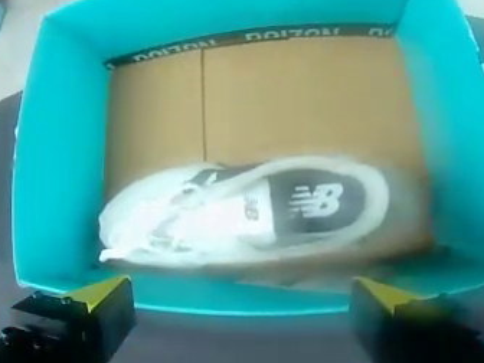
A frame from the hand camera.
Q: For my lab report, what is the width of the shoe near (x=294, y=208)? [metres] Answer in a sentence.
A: The true width of the shoe near (x=294, y=208) is 0.078 meters.
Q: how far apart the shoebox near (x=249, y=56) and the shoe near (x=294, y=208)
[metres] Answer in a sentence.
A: The distance of the shoebox near (x=249, y=56) from the shoe near (x=294, y=208) is about 0.212 meters.
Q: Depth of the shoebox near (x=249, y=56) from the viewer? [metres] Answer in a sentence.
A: Looking through the camera, the shoebox near (x=249, y=56) is about 0.356 meters away.
